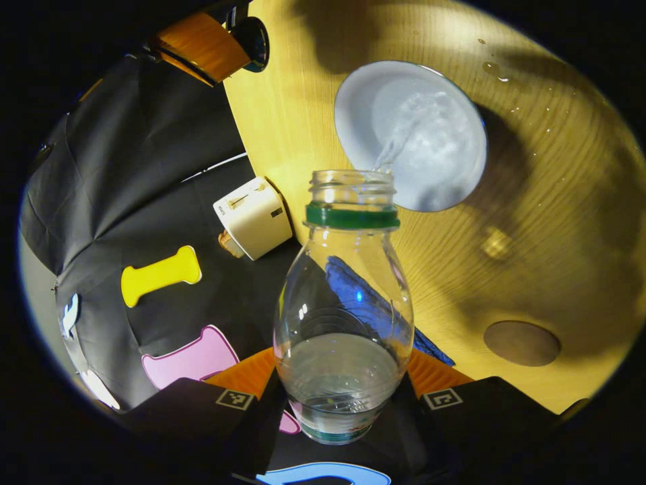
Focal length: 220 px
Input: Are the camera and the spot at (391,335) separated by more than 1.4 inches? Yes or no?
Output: yes
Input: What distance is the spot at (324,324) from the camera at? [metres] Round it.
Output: approx. 0.08 metres
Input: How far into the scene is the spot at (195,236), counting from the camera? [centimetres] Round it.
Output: approx. 63 centimetres
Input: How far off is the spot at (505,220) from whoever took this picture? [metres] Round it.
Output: approx. 0.11 metres
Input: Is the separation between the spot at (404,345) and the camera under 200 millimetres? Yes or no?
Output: yes
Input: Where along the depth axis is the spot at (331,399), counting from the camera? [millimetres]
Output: approx. 70 millimetres
